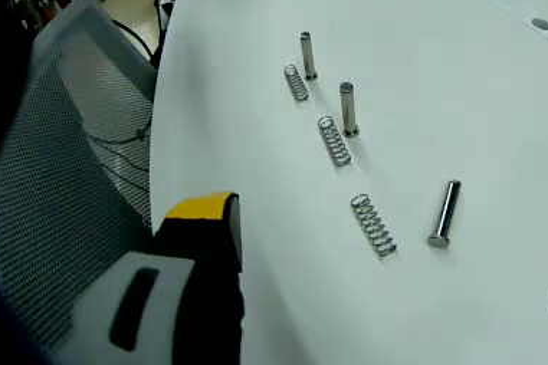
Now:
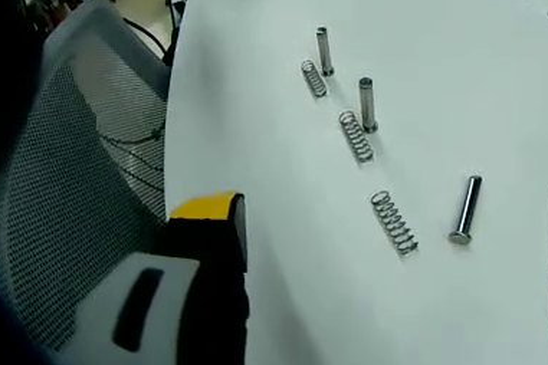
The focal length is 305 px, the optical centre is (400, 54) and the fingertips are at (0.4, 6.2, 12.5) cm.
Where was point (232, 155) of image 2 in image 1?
[217, 157]
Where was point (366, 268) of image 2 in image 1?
[346, 269]
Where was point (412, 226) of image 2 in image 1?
[390, 229]
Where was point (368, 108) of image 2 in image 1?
[349, 112]
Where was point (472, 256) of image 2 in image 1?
[451, 259]
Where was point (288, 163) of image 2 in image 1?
[270, 165]
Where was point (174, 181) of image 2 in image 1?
[159, 183]
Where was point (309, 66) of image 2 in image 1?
[292, 70]
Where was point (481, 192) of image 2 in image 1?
[460, 196]
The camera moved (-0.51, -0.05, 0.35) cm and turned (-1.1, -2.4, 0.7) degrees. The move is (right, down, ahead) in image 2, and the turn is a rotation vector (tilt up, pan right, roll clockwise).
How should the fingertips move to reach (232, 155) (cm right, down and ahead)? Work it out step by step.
Same point in image 1: (217, 157)
Lens distortion: too large to triangulate
Depth: about 24.3 cm
Right of the camera: about -15.8 cm
Down from the camera: about 9.5 cm
Offset = (right, down, depth) - fingertips = (-15.8, 9.5, 24.3) - (0.4, 6.2, 12.5) = (-16.2, 3.3, 11.8) cm
Is that point where the fingertips would close? no
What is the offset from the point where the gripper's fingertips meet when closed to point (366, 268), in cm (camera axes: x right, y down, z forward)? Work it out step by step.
Same point in image 1: (346, 269)
Lens distortion: too large to triangulate
Depth: about 17.3 cm
Right of the camera: about -2.4 cm
Down from the camera: about 14.8 cm
Offset = (right, down, depth) - fingertips = (-2.4, 14.8, 17.3) - (0.4, 6.2, 12.5) = (-2.8, 8.6, 4.8) cm
Is that point where the fingertips would close? no
